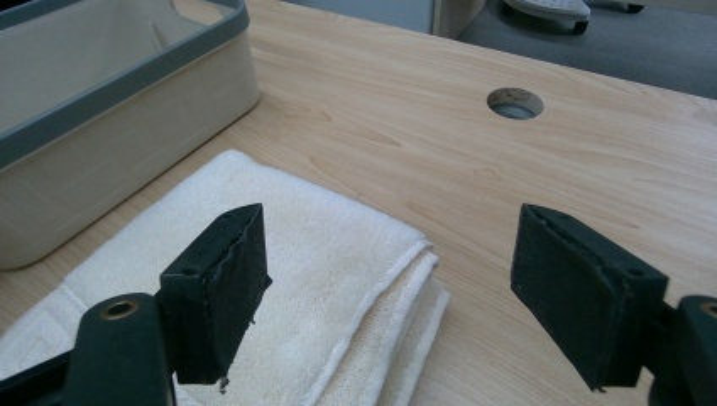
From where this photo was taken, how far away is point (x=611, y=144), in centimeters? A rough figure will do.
29 cm.
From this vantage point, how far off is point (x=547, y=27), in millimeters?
1555 mm.
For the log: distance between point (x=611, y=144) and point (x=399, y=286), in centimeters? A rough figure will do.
23 cm.
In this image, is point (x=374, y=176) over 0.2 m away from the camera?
Yep.
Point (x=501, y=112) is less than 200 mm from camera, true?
Nope.
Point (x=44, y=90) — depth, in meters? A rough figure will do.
0.35 m.
